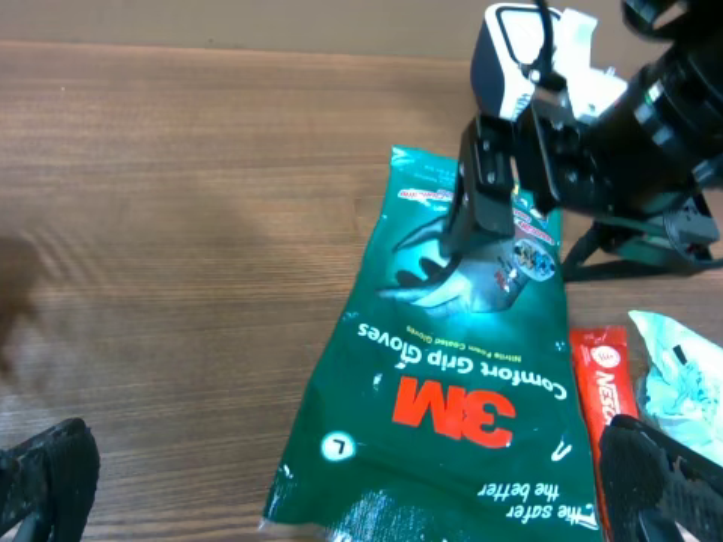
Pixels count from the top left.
Measured against the claw, the green pouch lies right.
The gripper's remaining advance to be level with the green pouch is 9 cm.
In the wrist camera frame, the gripper points at the green pouch by going down.
